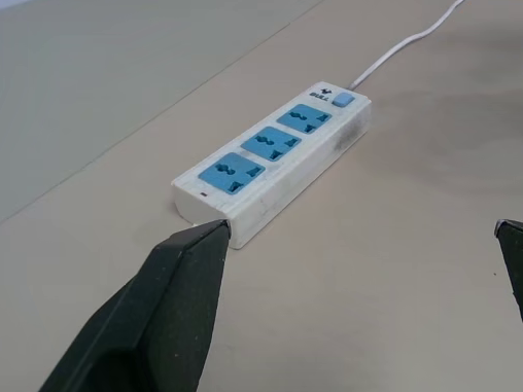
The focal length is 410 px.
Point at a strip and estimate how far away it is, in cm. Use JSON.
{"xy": [271, 162], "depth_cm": 28.1}
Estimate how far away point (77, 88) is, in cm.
39.2
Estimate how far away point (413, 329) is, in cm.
22.3
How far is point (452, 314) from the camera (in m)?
0.231
